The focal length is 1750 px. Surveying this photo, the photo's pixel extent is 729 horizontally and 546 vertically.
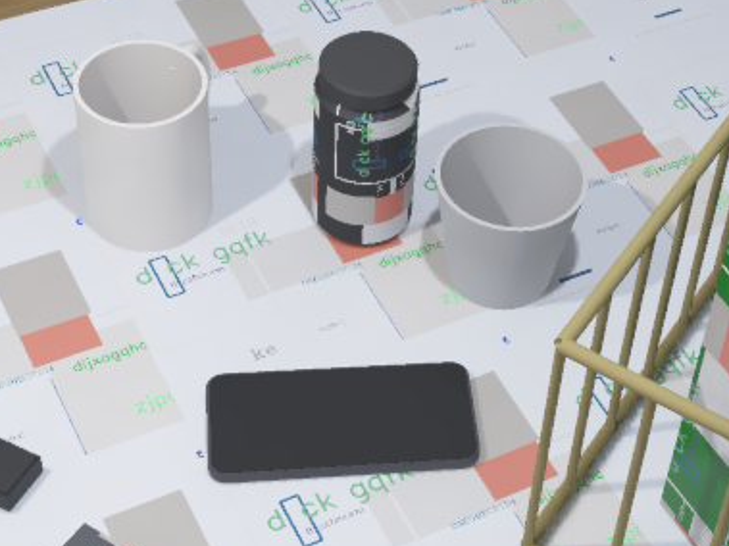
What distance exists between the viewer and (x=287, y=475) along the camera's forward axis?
96.9 centimetres

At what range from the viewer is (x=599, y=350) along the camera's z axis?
2.876 ft

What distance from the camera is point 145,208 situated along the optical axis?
3.462 ft

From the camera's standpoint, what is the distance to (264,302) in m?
1.06

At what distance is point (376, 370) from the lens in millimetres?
1016

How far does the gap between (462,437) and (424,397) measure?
0.116 ft

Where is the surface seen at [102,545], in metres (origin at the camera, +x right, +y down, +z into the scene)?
(-0.132, 0.138, 0.909)

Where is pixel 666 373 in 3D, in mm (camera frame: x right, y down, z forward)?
(179, 60, 1030)

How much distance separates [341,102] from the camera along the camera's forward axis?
1.01 meters

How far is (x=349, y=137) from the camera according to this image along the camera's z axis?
1020mm

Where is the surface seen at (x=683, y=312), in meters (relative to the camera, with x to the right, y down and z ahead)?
(0.191, 0.024, 1.036)

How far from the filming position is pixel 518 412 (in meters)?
1.01

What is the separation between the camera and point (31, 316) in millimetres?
1047
